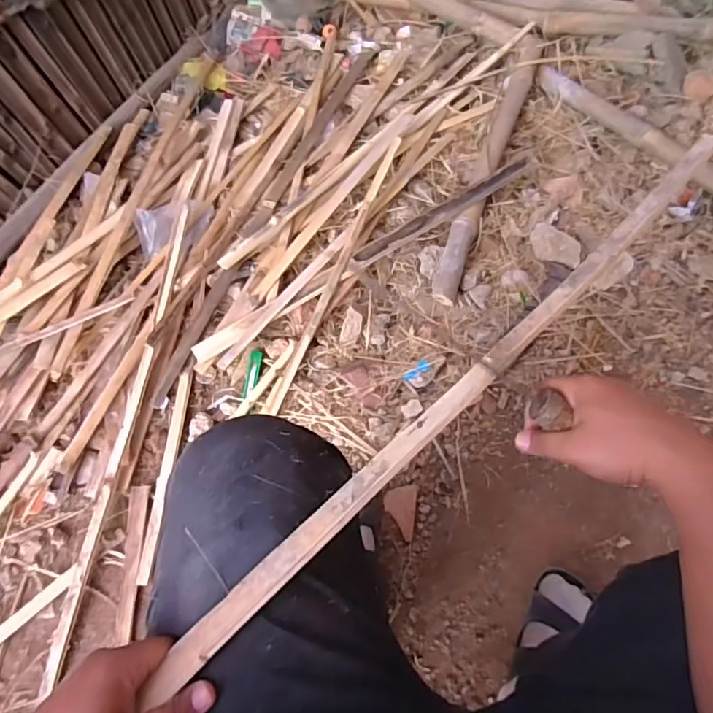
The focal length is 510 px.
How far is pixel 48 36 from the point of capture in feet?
3.299

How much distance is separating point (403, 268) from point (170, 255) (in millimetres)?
450

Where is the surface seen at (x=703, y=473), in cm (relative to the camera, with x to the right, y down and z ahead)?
(22.7, 7.5, 32.8)

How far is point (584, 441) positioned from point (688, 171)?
0.312 metres

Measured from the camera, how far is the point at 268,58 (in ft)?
4.070

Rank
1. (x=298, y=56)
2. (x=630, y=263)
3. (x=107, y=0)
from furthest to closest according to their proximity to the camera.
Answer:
(x=298, y=56) → (x=107, y=0) → (x=630, y=263)

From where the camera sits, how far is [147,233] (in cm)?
99.5

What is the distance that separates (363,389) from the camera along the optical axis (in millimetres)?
868

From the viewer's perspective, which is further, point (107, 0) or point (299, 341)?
point (107, 0)

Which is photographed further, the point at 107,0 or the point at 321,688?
the point at 107,0

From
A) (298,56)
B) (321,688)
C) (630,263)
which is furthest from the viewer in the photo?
(298,56)

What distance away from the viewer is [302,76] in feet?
3.980

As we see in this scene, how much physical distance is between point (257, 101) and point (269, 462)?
3.410 feet

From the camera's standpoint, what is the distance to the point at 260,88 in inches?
47.49

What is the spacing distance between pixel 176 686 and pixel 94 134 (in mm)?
1159

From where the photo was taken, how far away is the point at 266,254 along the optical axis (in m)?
0.997

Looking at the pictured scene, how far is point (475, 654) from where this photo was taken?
2.398ft

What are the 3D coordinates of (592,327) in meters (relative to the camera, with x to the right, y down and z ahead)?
(0.421, -0.056, 0.878)

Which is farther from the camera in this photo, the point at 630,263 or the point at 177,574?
the point at 630,263

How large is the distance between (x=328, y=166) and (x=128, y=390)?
0.592m

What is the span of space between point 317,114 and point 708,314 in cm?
89.3

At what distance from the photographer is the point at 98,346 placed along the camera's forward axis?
95.4 cm

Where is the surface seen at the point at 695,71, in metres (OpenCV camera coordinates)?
(0.730, -0.616, 1.012)
